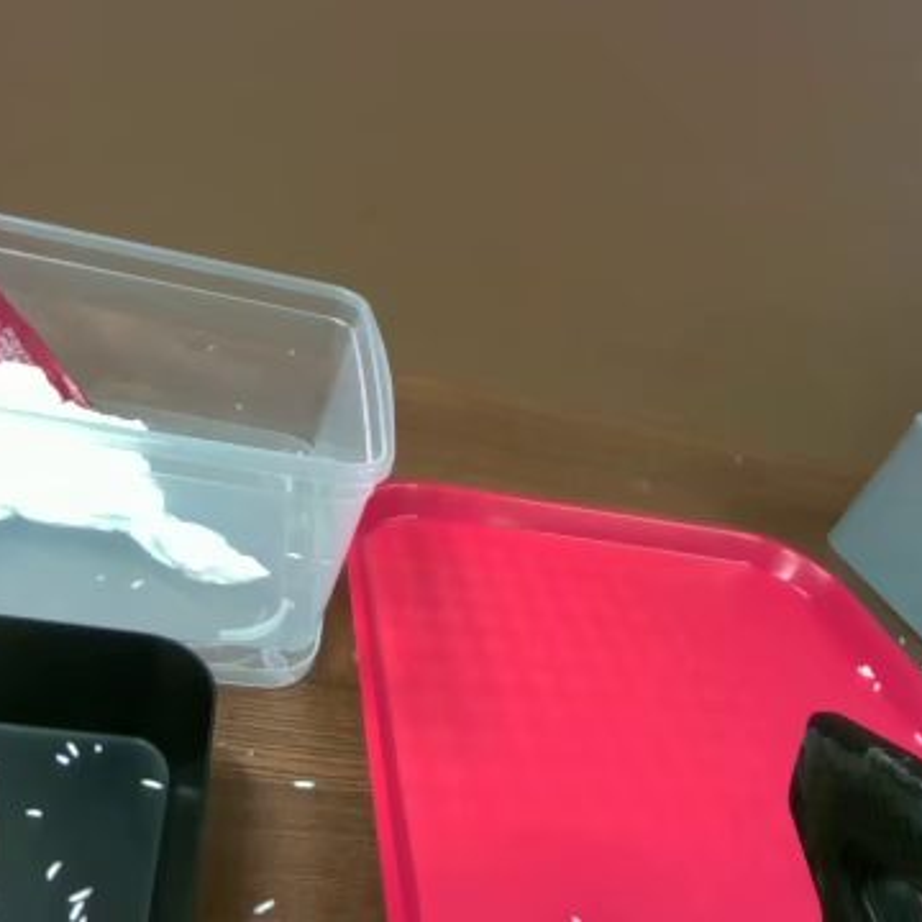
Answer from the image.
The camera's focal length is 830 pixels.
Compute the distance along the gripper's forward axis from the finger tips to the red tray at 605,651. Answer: I'd say 246mm.
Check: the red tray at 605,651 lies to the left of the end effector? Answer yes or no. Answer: No.
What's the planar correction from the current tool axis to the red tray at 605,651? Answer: Go 99mm right and 182mm down.
